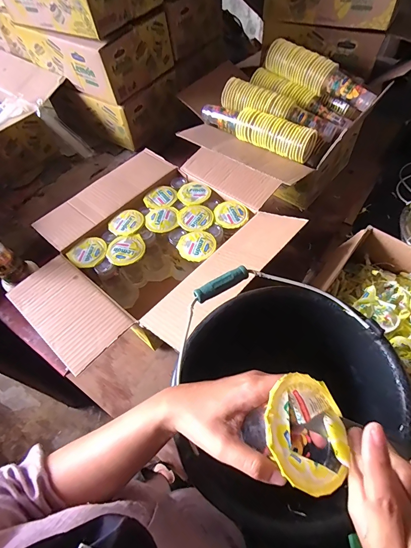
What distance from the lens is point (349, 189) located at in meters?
0.845

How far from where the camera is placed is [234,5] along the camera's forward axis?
180.7 centimetres

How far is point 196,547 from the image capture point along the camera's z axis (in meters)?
0.280

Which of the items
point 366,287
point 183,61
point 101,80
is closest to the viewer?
point 366,287

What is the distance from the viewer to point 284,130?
2.287 feet

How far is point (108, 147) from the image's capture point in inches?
36.68

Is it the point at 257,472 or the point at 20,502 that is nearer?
the point at 257,472

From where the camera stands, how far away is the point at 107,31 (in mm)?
720

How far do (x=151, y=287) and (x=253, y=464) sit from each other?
1.744ft

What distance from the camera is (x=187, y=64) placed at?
3.154 feet

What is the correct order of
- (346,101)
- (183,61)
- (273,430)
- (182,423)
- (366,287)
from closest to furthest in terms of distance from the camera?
(273,430), (182,423), (366,287), (346,101), (183,61)

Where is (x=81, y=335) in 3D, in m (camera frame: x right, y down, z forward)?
(-0.205, 0.101, 0.520)

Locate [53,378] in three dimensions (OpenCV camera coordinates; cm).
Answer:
(-44.3, 30.6, 92.5)

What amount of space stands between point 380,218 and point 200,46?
0.775 m

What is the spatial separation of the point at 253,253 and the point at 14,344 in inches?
25.97

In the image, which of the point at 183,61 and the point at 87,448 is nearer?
the point at 87,448

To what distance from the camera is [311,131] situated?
674mm

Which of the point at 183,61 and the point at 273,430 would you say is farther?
the point at 183,61

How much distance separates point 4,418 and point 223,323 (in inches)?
49.54

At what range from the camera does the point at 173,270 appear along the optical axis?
0.717 metres

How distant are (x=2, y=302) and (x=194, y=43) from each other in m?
0.920

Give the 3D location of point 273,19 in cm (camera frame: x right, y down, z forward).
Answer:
(19.3, -72.7, 86.5)

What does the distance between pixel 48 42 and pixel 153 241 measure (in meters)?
0.639
